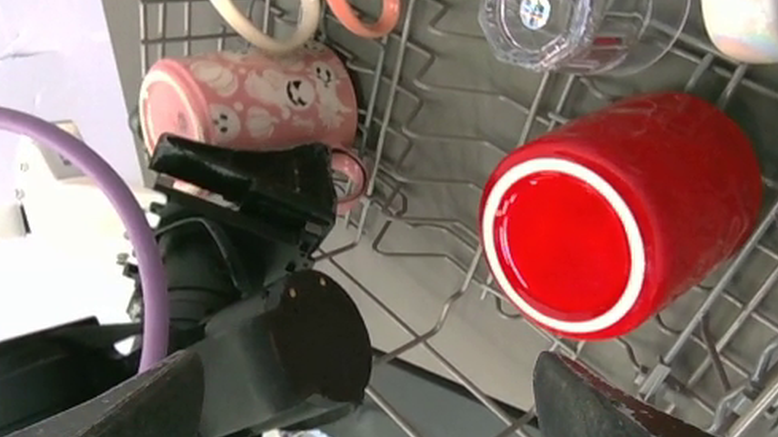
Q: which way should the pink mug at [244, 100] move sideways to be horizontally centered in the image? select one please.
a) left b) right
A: b
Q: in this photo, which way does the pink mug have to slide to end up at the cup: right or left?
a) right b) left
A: a
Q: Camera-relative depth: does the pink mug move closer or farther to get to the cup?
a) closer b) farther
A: a
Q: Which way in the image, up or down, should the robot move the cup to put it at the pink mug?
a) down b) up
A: b
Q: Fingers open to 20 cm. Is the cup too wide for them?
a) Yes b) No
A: b
